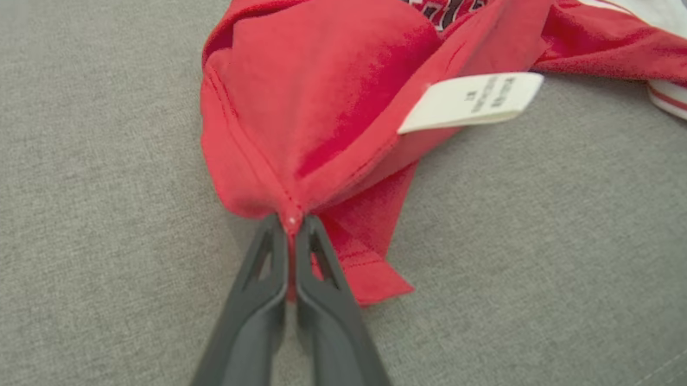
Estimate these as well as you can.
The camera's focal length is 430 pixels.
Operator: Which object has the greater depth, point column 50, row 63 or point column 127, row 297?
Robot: point column 50, row 63
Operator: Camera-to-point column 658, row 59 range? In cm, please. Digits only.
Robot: 26.4
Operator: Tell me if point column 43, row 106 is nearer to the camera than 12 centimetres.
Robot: no
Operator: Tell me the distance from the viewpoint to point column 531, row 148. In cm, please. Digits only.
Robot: 23.9
